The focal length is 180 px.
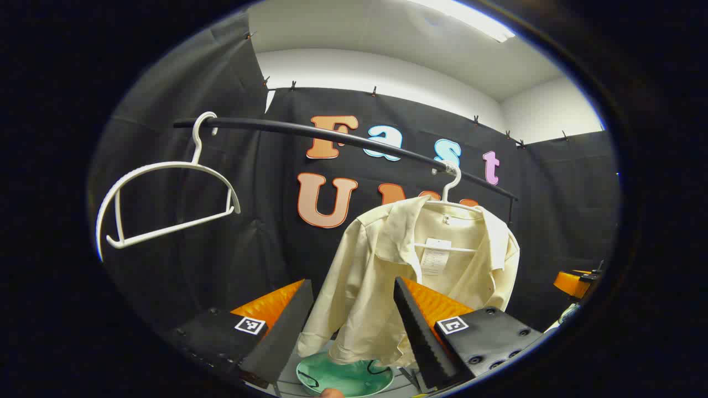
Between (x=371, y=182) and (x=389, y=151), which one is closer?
(x=389, y=151)

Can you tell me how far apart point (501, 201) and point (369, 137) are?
1128 millimetres

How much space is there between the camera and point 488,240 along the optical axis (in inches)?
9.47

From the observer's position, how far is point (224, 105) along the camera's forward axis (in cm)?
49.7

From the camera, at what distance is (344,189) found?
3.238 feet

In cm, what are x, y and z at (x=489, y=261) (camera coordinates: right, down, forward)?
(23.0, 11.6, 21.9)

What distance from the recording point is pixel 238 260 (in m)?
0.80

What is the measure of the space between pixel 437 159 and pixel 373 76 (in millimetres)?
890

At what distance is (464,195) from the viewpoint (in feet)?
3.31

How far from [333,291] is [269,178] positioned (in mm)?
904

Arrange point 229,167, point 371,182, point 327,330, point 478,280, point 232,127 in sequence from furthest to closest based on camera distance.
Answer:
point 371,182, point 229,167, point 327,330, point 478,280, point 232,127

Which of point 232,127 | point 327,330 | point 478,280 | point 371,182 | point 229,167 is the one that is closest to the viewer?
point 232,127

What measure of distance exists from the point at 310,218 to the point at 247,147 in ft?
1.98

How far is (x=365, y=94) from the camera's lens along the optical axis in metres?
1.04

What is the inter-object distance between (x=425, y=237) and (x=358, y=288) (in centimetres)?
18.5

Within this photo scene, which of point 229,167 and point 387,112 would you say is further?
point 387,112

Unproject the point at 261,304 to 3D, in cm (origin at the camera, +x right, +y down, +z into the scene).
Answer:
(-6.0, 7.6, 8.4)

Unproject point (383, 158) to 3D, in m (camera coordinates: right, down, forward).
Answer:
(0.169, -0.287, 1.007)

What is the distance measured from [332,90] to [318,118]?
1.002ft

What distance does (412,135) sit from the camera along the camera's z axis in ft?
3.36

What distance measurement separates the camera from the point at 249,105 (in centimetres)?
72.3

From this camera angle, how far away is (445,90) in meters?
1.08
